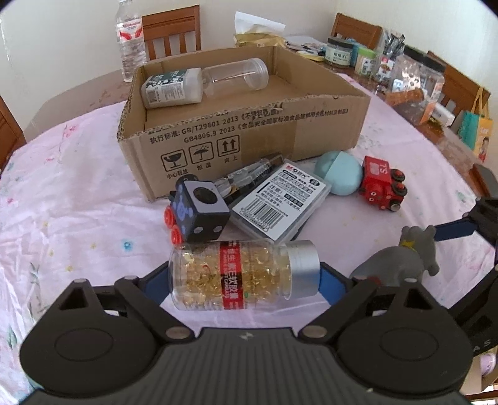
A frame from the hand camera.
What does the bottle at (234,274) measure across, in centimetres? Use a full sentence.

The physical width of the bottle at (234,274) comes out to 3.9 cm.

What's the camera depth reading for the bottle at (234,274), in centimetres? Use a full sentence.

From the look of it, the bottle at (234,274) is 12.1 cm from the camera.

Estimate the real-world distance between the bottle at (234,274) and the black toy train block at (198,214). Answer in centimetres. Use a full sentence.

A string stretched from the bottle at (234,274) to the black toy train block at (198,214) would measure 4.4 cm.

